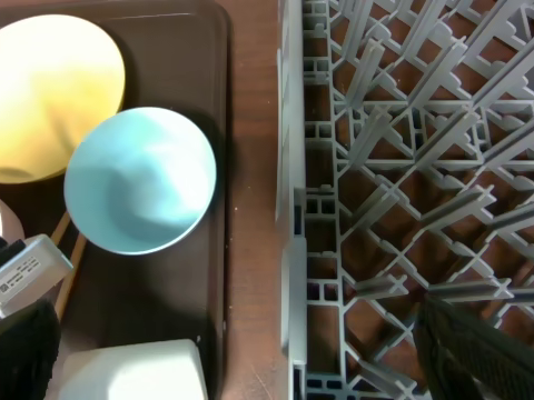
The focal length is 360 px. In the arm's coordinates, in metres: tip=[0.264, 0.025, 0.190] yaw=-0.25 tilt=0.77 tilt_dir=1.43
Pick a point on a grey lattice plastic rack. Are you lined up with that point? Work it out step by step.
Grey lattice plastic rack: pixel (434, 177)
Going straight down, the gripper lands at: (256, 327)
Offset right in the image ≈ 0.147 m
Offset up in the image ≈ 0.116 m
Image right, in the arm's axes = (cos(yaw), sin(yaw)) = (cos(-0.25), sin(-0.25)) = (0.969, -0.247)
Image up, in the arm's axes = (-sin(yaw), cos(yaw)) = (0.247, 0.969)
Move = offset right · image right + offset up · image up = 0.147 · (0.969, -0.247) + 0.116 · (0.247, 0.969) = (0.171, 0.076) m
Target = tip + move = (0.264, 0.025) + (0.171, 0.076) = (0.435, 0.101) m
Length of the move = √(0.171² + 0.076²) = 0.187 m
Lined up (within 0.02 m)? 0.187 ≥ 0.02, so no
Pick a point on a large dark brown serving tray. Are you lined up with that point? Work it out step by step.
Large dark brown serving tray: pixel (147, 298)
Going straight down, the gripper lands at: (256, 327)
Offset right in the image ≈ -0.087 m
Offset up in the image ≈ 0.022 m
Image right, in the arm's axes = (cos(yaw), sin(yaw)) = (cos(-0.25), sin(-0.25)) = (0.969, -0.247)
Image up, in the arm's axes = (-sin(yaw), cos(yaw)) = (0.247, 0.969)
Move = offset right · image right + offset up · image up = -0.087 · (0.969, -0.247) + 0.022 · (0.247, 0.969) = (-0.079, 0.043) m
Target = tip + move = (0.264, 0.025) + (-0.079, 0.043) = (0.185, 0.068) m
Length of the move = √((-0.079)² + 0.043²) = 0.090 m
Lined up (within 0.02 m)? 0.090 ≥ 0.02, so no
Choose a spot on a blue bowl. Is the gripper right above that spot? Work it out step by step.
Blue bowl: pixel (139, 178)
Going straight down, the gripper lands at: (256, 327)
Offset right in the image ≈ -0.100 m
Offset up in the image ≈ 0.123 m
Image right, in the arm's axes = (cos(yaw), sin(yaw)) = (cos(-0.25), sin(-0.25)) = (0.969, -0.247)
Image up, in the arm's axes = (-sin(yaw), cos(yaw)) = (0.247, 0.969)
Move = offset right · image right + offset up · image up = -0.100 · (0.969, -0.247) + 0.123 · (0.247, 0.969) = (-0.067, 0.144) m
Target = tip + move = (0.264, 0.025) + (-0.067, 0.144) = (0.197, 0.169) m
Length of the move = √((-0.067)² + 0.144²) = 0.159 m
Lined up (within 0.02 m)? 0.159 ≥ 0.02, so no
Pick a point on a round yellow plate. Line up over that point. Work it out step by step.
Round yellow plate: pixel (36, 87)
Going straight down, the gripper lands at: (256, 327)
Offset right in the image ≈ -0.218 m
Offset up in the image ≈ 0.228 m
Image right, in the arm's axes = (cos(yaw), sin(yaw)) = (cos(-0.25), sin(-0.25)) = (0.969, -0.247)
Image up, in the arm's axes = (-sin(yaw), cos(yaw)) = (0.247, 0.969)
Move = offset right · image right + offset up · image up = -0.218 · (0.969, -0.247) + 0.228 · (0.247, 0.969) = (-0.155, 0.275) m
Target = tip + move = (0.264, 0.025) + (-0.155, 0.275) = (0.109, 0.300) m
Length of the move = √((-0.155)² + 0.275²) = 0.316 m
Already lined up (within 0.02 m)? 0.316 ≥ 0.02, so no
